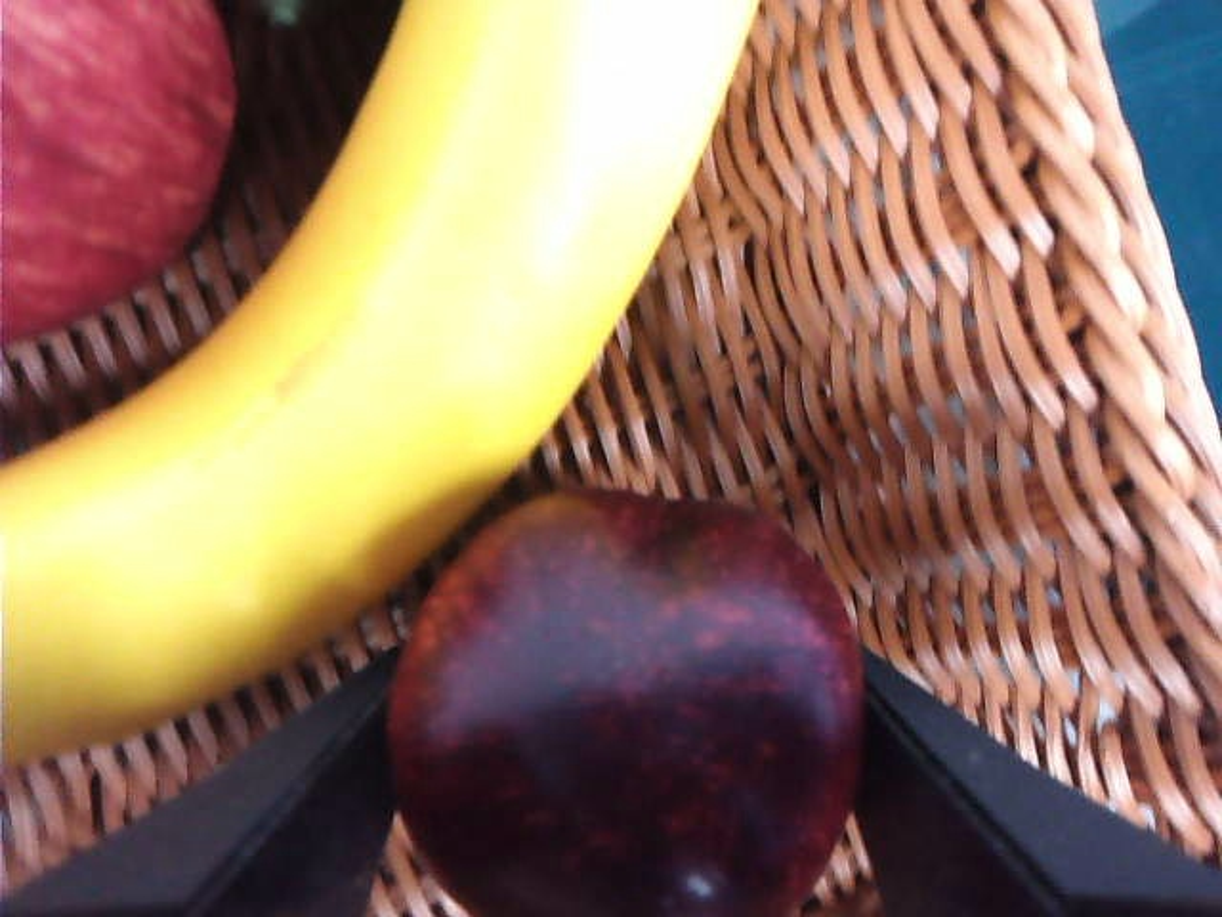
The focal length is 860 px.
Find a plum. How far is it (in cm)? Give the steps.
Pixel: (627, 696)
Opposite edges: (390, 703), (862, 703)
Size in pixels = 862 - 390 = 472 px
Real size ≈ 5.3 cm
Depth = focal length × real size / size in pixels = 860 × 5.3 / 472 = 9.7 cm
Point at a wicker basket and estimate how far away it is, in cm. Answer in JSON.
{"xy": [955, 383], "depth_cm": 12.3}
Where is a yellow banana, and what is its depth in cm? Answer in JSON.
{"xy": [382, 342], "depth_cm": 10.4}
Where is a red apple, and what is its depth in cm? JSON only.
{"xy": [96, 153], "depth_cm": 9.5}
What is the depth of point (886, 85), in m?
0.12
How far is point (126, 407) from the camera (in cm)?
10.8
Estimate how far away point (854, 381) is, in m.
0.14
